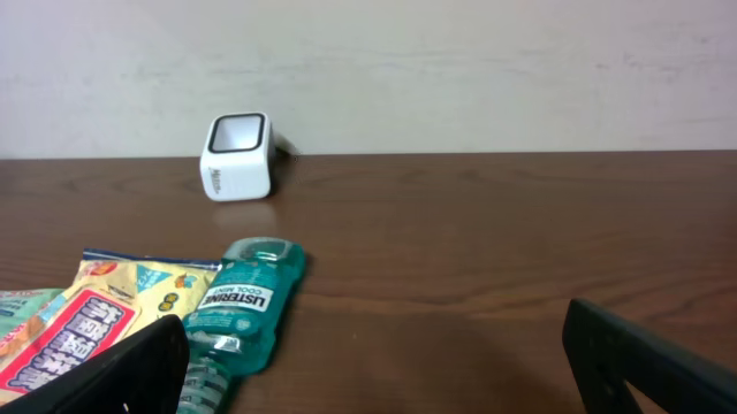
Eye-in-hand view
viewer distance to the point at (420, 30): 20.0 in.
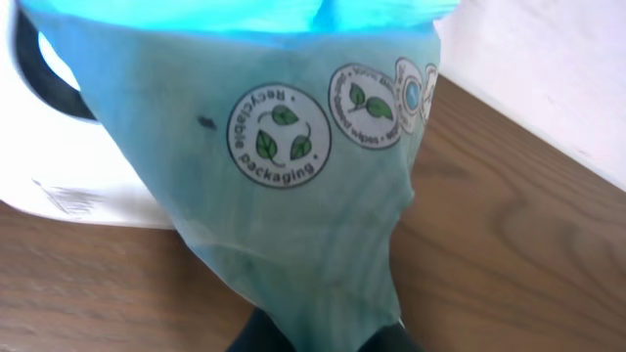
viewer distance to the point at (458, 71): 9.2 in.
